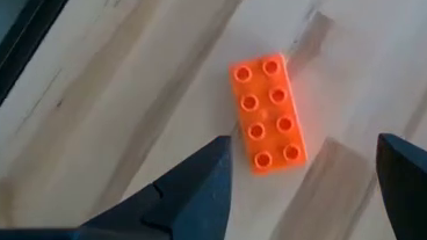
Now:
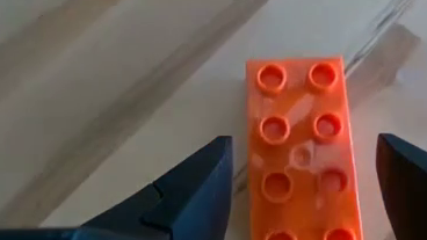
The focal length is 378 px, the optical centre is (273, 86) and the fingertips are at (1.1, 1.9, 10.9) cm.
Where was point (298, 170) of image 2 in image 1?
[265, 122]
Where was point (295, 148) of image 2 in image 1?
[262, 111]
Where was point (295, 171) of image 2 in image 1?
[264, 123]
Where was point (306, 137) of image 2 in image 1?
[267, 104]
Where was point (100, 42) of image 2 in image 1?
[136, 65]
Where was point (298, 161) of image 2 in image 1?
[265, 117]
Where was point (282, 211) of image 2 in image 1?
[261, 143]
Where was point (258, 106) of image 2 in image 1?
[238, 91]
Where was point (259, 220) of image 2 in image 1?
[250, 149]
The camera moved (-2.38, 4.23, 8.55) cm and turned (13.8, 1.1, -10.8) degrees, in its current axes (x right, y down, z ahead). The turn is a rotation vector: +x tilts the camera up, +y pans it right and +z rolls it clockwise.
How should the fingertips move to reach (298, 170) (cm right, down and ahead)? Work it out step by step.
Same point in image 1: (265, 122)
Lens distortion: small
With the camera's turn undone = (265, 122) rotated by (-13.8, -1.1, 10.8) degrees = (241, 214)
Disparity in x = 241 - 298 = -57 px
Pixels from centre = 241 - 273 = -32 px
Depth = (focal length * move right - pixels from centre * move ahead) / disparity = (378 * (-2.38) - (-32) * 8.55) / (-57) = (-899.64 - (-273.6)) / (-57) = -626.04 / (-57) = 11.0 cm
Right of the camera = (x - centre x) * depth / focal length = (298 - 273) * 11.0 / 378 = 0.7 cm
Down from the camera = (y - centre y) * depth / focal length = (170 - 86) * 11.0 / 378 = 2.4 cm
From the fingertips = (right, down, depth) - fingertips = (0.7, 2.4, 11.0) - (1.1, 1.9, 10.9) = (-0.4, 0.5, 0.1) cm
Would closing now pinch that exact spot? yes
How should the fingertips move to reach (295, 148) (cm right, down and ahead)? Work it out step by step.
Same point in image 1: (262, 111)
Lens distortion: small
With the camera's turn undone = (262, 111) rotated by (-13.8, -1.1, 10.8) degrees = (241, 202)
Disparity in x = 241 - 295 = -54 px
Pixels from centre = 241 - 273 = -32 px
Depth = (focal length * move right - pixels from centre * move ahead) / disparity = (378 * (-2.38) - (-32) * 8.55) / (-54) = (-899.64 - (-273.6)) / (-54) = -626.04 / (-54) = 11.6 cm
Right of the camera = (x - centre x) * depth / focal length = (295 - 273) * 11.6 / 378 = 0.7 cm
Down from the camera = (y - centre y) * depth / focal length = (148 - 86) * 11.6 / 378 = 1.9 cm
From the fingertips = (right, down, depth) - fingertips = (0.7, 1.9, 11.6) - (1.1, 1.9, 10.9) = (-0.4, 0.0, 0.7) cm
Would closing now pinch that exact spot? maybe
